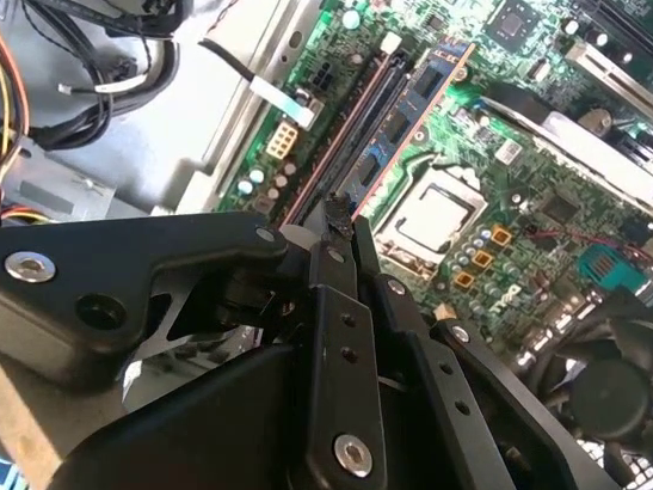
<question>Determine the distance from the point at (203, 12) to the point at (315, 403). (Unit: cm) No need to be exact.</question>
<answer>24 cm</answer>
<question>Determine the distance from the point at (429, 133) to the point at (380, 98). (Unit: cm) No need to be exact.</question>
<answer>4 cm</answer>
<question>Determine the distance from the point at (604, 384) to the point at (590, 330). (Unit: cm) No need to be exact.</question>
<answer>3 cm</answer>
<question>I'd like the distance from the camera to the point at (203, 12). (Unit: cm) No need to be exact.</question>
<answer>25 cm</answer>
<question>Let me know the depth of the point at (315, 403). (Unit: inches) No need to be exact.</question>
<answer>3 in</answer>
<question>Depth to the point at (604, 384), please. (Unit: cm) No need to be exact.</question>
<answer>25 cm</answer>
